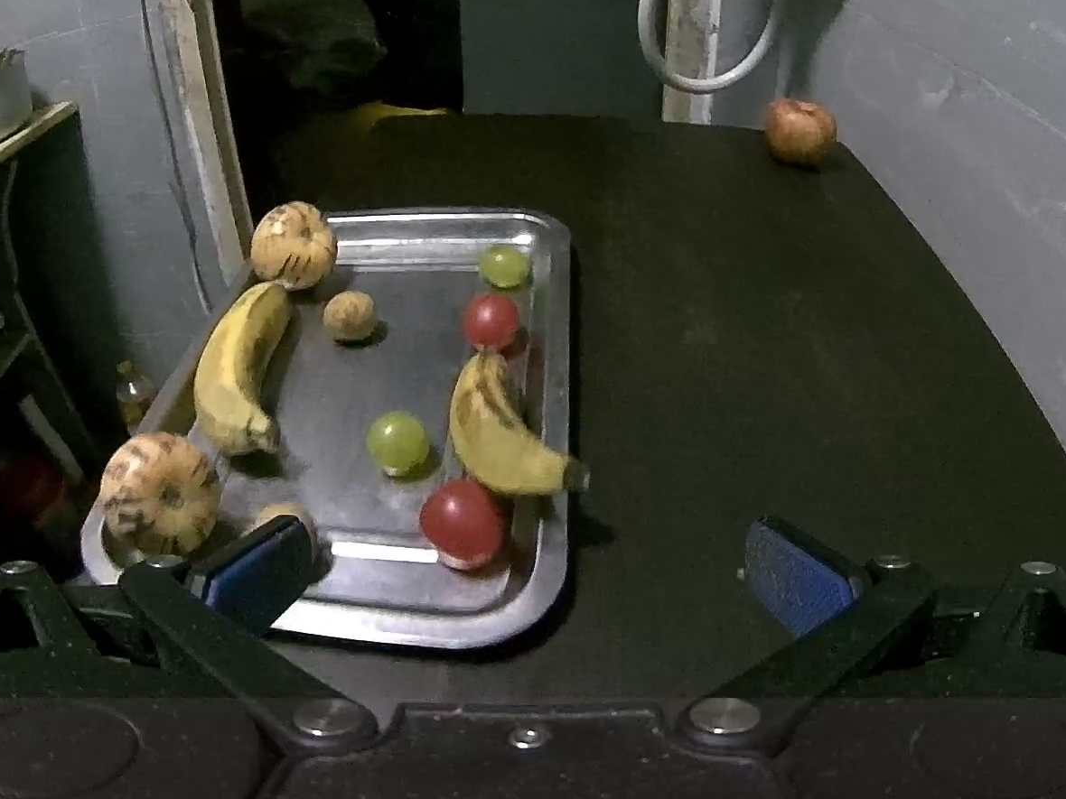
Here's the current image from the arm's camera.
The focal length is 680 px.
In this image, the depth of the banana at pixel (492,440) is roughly 257mm.
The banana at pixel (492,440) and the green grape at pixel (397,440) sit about 49mm from each other.
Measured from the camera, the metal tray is 246mm away.
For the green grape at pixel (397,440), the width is 26mm.
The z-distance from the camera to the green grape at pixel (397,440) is 282mm.
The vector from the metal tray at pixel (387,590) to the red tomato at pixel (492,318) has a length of 150mm.
